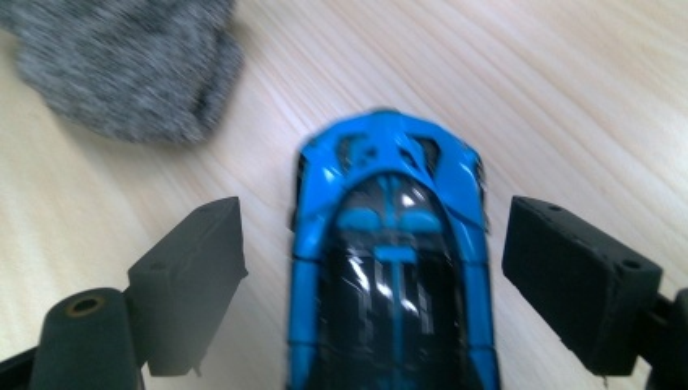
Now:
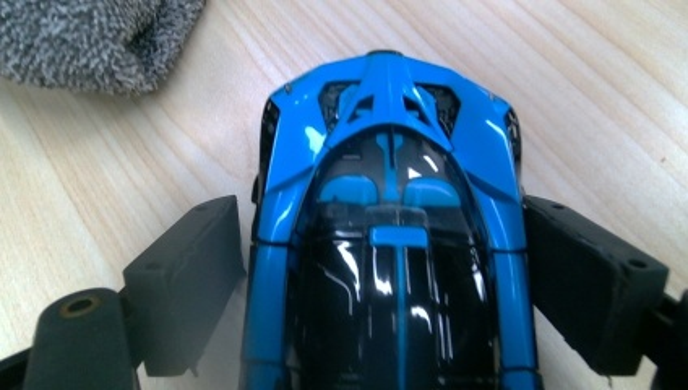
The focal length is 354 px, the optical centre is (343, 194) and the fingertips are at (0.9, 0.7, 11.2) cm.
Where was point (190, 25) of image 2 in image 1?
[232, 86]
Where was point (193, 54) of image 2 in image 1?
[233, 107]
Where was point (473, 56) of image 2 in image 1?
[454, 106]
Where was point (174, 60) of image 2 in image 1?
[219, 115]
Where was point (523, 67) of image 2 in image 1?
[494, 115]
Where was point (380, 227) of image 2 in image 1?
[382, 247]
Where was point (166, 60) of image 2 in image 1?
[214, 116]
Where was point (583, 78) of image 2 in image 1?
[542, 124]
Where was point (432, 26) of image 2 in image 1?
[422, 82]
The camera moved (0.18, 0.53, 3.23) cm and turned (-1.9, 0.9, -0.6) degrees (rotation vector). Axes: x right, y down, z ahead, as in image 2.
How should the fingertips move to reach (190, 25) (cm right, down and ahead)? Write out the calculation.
Same point in image 1: (232, 86)
Lens distortion: small
With the camera's turn undone = (232, 86) rotated by (1.9, -0.9, 0.6) degrees = (226, 71)
Parallax in y = 71 - 25 = 46 px
Pixels from centre = 71 - 194 = -123 px
Depth = (focal length × move down - pixels from centre × move ahead) / parallax = (354 × 0.53 - (-123) × 3.23) / 46 = (187.62 - (-397.29)) / 46 = 584.91 / 46 = 12.7 cm
Right of the camera = (x - centre x) × depth / focal length = (190 - 343) × 12.7 / 354 = -5.5 cm
Down from the camera = (y - centre y) × depth / focal length = (25 - 194) × 12.7 / 354 = -6.1 cm
Offset = (right, down, depth) - fingertips = (-5.5, -6.1, 12.7) - (0.9, 0.7, 11.2) = (-6.4, -6.8, 1.5) cm
Is that point where the fingertips would close? no
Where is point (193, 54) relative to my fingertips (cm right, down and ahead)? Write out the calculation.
Same point in image 1: (233, 107)
Lens distortion: small
With the camera's turn undone = (233, 107) rotated by (1.9, -0.9, 0.6) degrees = (227, 93)
Parallax in y = 93 - 54 = 39 px
Pixels from centre = 93 - 194 = -101 px
Depth = (focal length × move down - pixels from centre × move ahead) / parallax = (354 × 0.53 - (-101) × 3.23) / 39 = (187.62 - (-326.23)) / 39 = 513.85 / 39 = 13.2 cm
Right of the camera = (x - centre x) × depth / focal length = (193 - 343) × 13.2 / 354 = -5.6 cm
Down from the camera = (y - centre y) × depth / focal length = (54 - 194) × 13.2 / 354 = -5.2 cm
Offset = (right, down, depth) - fingertips = (-5.6, -5.2, 13.2) - (0.9, 0.7, 11.2) = (-6.5, -5.9, 2.0) cm
Is that point where the fingertips would close? no
